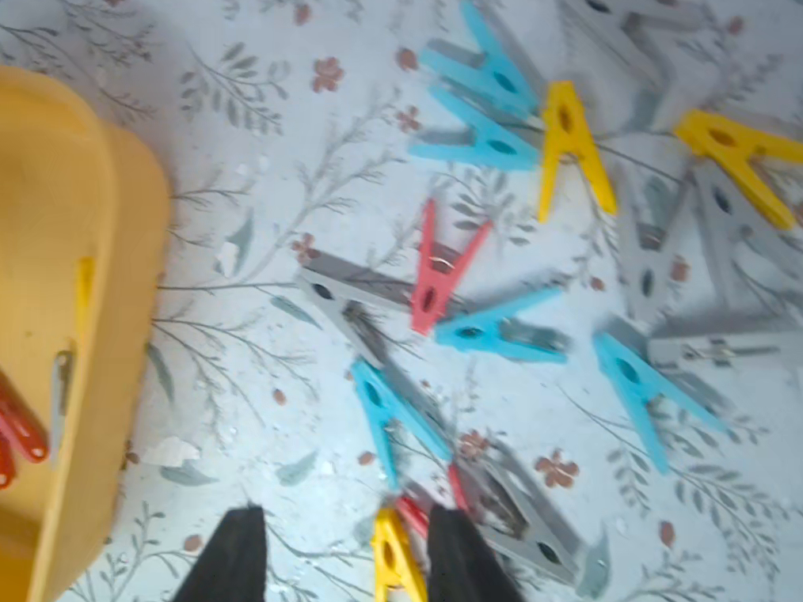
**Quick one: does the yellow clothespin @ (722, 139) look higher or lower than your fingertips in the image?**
higher

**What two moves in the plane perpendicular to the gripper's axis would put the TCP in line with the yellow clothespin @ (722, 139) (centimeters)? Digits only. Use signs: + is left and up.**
-15.2, +2.6

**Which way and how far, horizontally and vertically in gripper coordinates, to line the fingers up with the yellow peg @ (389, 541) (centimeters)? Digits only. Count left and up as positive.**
-1.9, -13.0

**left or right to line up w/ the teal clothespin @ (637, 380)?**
right

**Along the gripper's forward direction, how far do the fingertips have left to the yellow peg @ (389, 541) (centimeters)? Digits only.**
9.5

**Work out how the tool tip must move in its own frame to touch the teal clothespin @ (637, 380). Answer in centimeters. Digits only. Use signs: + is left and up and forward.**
-11.9, -5.7, +11.0

